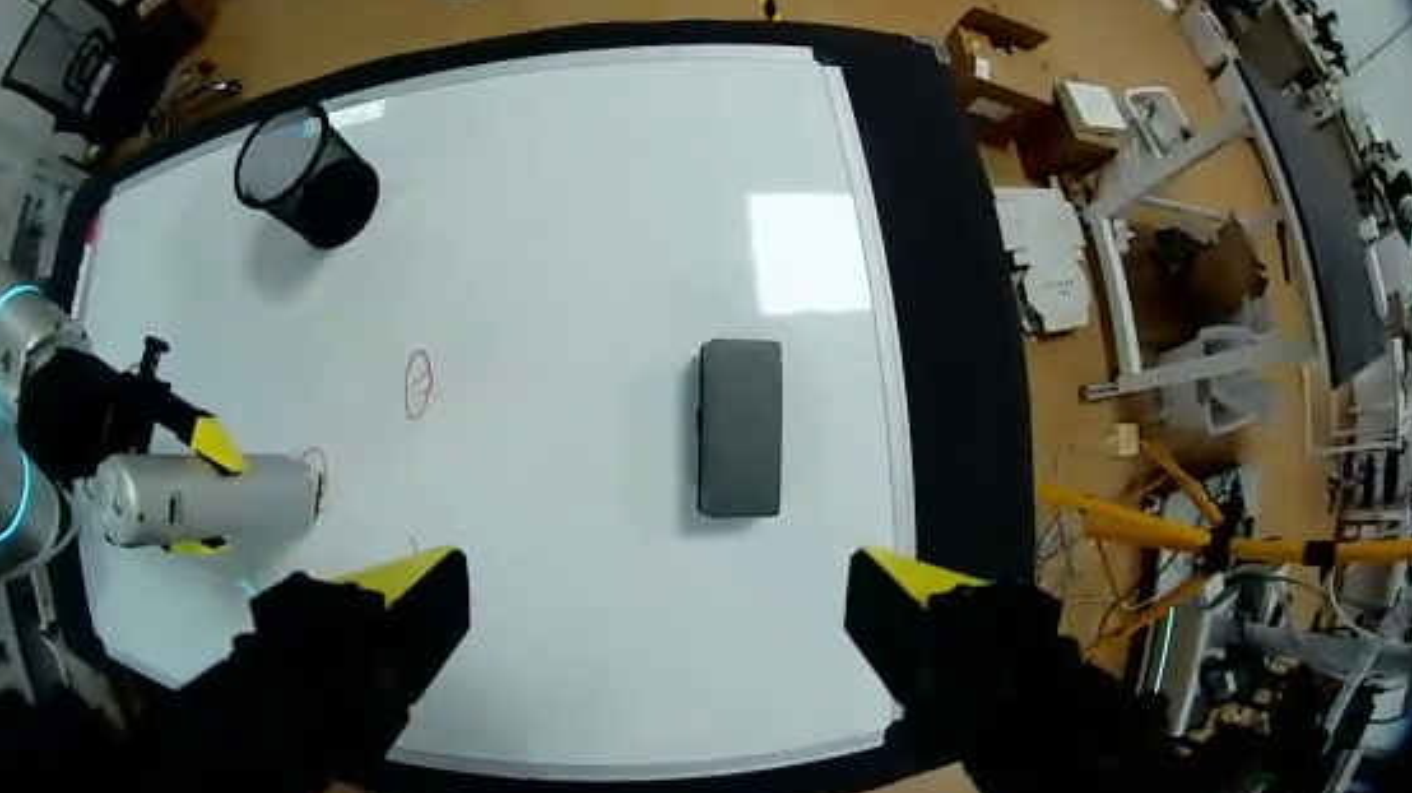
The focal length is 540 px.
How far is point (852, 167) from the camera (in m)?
0.387
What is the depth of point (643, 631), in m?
0.335
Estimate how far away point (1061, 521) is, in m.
1.045
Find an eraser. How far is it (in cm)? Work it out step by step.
Pixel: (740, 421)
Edges: (737, 340), (737, 518)
Size in pixels = 518 - 340 = 178 px
Actual size ≈ 10.9 cm
Distance from the camera = focal length × actual size / size in pixels = 540 × 10.9 / 178 = 33.1 cm
